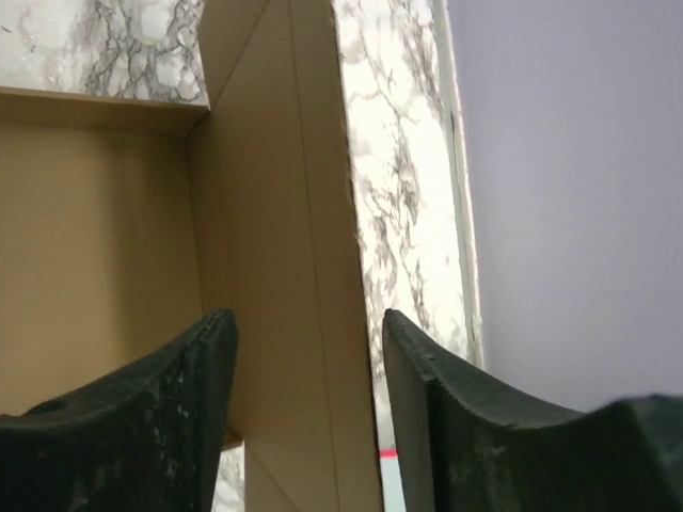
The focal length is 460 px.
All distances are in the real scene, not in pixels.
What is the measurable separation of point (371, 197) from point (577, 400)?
12.67 inches

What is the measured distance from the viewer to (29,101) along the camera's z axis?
297 millimetres

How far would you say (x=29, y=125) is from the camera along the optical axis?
1.082 feet

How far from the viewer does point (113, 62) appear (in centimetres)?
36.9

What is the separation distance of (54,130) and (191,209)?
0.117 m

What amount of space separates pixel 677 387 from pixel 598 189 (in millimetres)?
204

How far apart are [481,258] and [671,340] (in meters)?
0.226

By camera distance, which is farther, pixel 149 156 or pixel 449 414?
pixel 149 156

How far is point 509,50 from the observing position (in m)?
0.556

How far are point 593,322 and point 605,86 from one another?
0.795 feet

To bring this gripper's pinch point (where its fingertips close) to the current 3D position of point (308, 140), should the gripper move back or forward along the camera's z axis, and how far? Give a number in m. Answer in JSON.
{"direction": "forward", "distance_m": 0.062}

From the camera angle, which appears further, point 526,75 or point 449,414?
point 526,75

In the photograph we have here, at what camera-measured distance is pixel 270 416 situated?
284mm

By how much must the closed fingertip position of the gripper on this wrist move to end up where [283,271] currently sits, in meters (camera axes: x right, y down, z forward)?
(-0.020, -0.011, 0.099)

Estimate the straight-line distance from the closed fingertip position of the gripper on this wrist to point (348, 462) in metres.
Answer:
0.082

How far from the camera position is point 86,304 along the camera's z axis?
0.347m

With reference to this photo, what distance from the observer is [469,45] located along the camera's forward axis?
0.603 metres

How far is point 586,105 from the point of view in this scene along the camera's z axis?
48.9 centimetres

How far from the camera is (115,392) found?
0.259 feet

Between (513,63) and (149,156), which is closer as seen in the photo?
(149,156)

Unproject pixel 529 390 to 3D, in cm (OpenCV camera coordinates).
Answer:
(22.9, 16.5, 57.1)

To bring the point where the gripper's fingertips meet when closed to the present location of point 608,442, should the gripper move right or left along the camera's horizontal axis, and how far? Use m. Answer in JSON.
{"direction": "right", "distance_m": 0.032}

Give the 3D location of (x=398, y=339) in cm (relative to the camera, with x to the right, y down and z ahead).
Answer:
(1.4, 2.0, 11.3)

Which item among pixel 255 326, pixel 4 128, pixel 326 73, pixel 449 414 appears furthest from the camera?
pixel 4 128

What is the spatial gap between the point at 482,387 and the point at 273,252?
18.8 cm

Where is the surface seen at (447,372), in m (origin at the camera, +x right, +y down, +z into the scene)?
(0.020, 0.023, 0.090)

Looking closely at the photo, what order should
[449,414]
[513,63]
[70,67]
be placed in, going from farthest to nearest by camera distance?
1. [513,63]
2. [70,67]
3. [449,414]
